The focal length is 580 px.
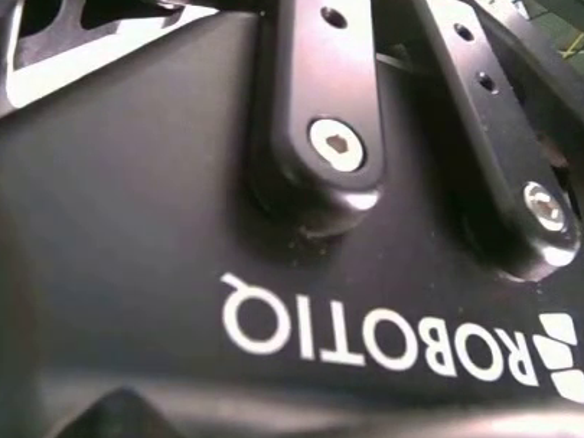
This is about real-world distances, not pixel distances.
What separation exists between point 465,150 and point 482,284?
0.073 ft

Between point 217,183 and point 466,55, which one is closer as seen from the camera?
point 217,183

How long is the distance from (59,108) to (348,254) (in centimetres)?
4.1

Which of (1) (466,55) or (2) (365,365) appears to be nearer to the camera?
(2) (365,365)

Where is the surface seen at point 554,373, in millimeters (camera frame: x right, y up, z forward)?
(36, -21, 79)

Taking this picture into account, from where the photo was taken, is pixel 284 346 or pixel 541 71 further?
pixel 541 71

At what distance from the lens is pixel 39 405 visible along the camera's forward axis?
53 mm

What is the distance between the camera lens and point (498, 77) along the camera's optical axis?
10.5cm

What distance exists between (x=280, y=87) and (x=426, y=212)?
29 mm

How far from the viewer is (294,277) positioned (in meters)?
0.071

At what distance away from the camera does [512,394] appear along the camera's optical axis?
74 millimetres

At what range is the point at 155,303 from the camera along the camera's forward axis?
6.1 centimetres

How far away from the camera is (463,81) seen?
3.86 inches

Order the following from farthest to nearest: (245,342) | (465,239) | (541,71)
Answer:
1. (541,71)
2. (465,239)
3. (245,342)

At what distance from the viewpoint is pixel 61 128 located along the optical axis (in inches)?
2.71

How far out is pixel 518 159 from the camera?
0.300ft

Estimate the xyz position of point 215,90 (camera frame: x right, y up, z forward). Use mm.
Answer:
(-11, 19, 83)

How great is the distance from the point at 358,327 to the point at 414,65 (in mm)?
61

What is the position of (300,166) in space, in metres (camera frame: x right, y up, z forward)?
(0.001, 0.007, 0.070)

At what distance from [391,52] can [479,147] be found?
39 mm

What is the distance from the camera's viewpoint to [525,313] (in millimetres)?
84

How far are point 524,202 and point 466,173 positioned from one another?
10 millimetres

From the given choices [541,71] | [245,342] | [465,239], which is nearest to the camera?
[245,342]
